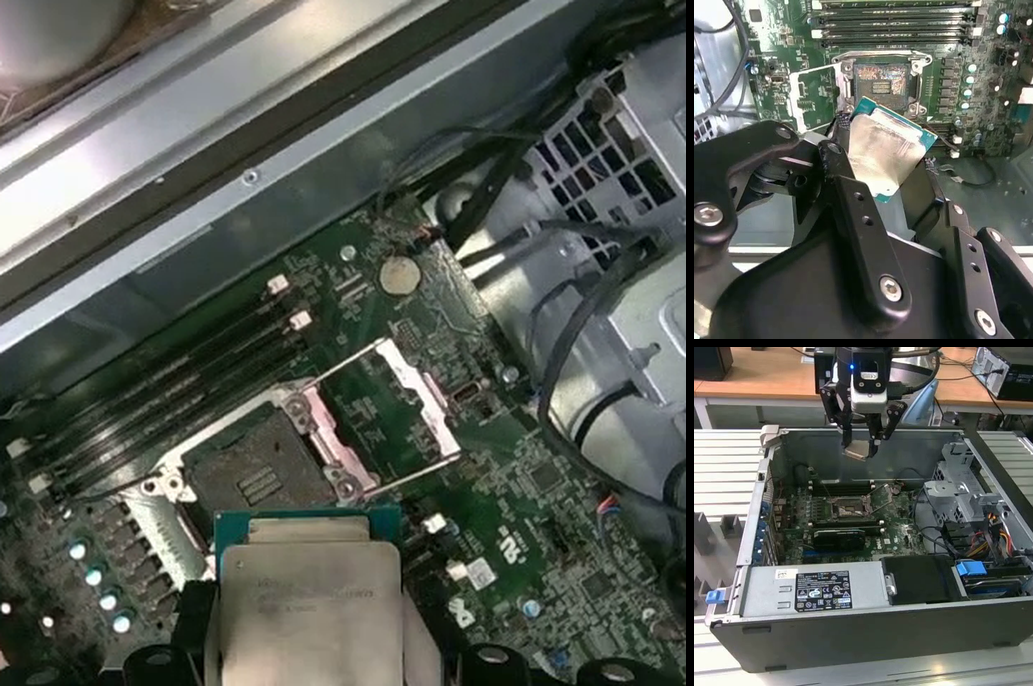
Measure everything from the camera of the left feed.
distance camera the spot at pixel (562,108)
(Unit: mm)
That's 316 millimetres.
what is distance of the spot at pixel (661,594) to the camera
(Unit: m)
Maybe 0.329 metres.
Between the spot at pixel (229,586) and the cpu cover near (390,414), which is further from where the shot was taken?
That would be the cpu cover near (390,414).
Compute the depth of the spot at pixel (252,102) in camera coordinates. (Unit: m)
About 0.360 metres from the camera.
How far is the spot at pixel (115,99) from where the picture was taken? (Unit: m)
About 0.353 metres.
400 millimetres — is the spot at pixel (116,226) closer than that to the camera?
yes
